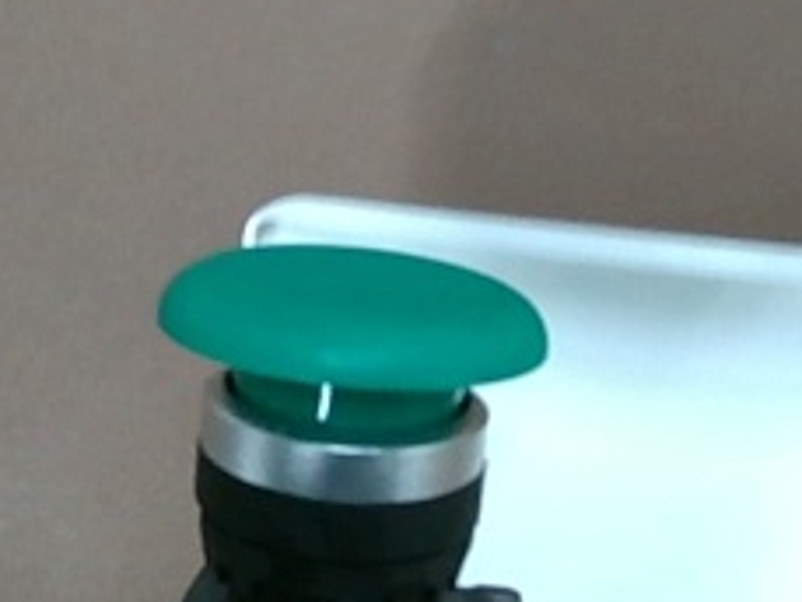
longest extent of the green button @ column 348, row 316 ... 3.8 centimetres
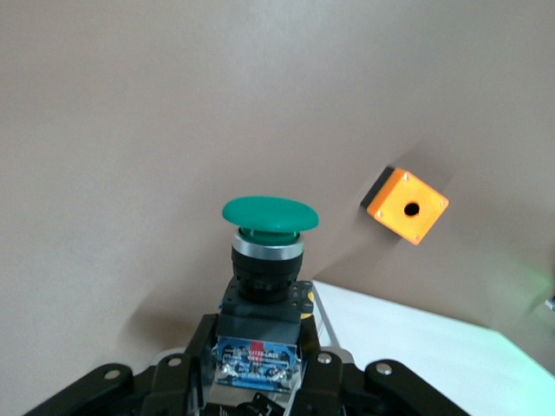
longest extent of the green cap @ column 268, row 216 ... 3.7 centimetres
